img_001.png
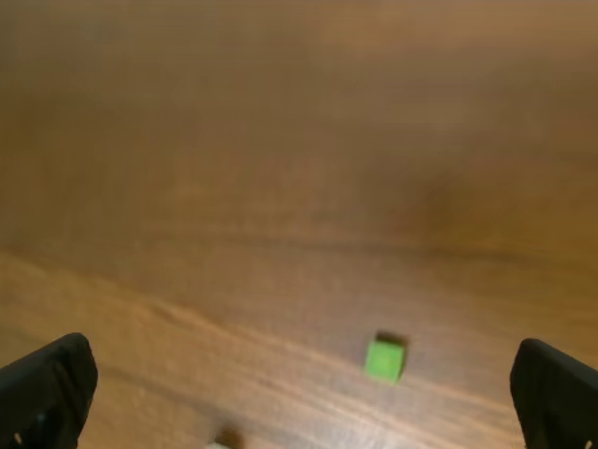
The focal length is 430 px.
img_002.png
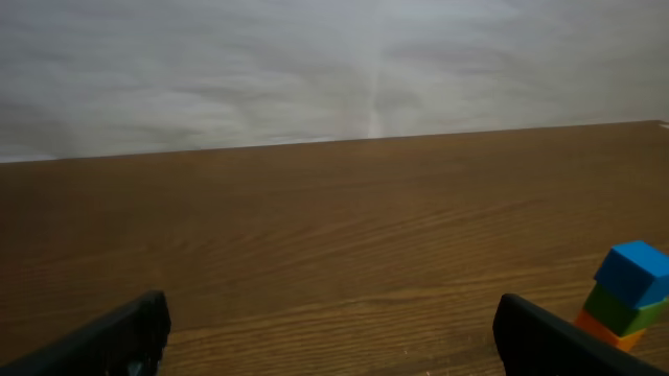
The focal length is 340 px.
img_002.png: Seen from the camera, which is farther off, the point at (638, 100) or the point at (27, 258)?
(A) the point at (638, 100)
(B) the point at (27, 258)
(A)
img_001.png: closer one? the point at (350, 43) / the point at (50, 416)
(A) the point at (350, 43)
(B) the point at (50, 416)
(B)
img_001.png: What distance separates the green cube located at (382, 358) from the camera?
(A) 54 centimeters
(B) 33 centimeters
(B)
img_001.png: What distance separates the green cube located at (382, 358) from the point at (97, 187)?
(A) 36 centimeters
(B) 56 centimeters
(A)
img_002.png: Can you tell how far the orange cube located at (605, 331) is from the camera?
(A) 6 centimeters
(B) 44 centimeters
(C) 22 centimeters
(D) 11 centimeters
(C)
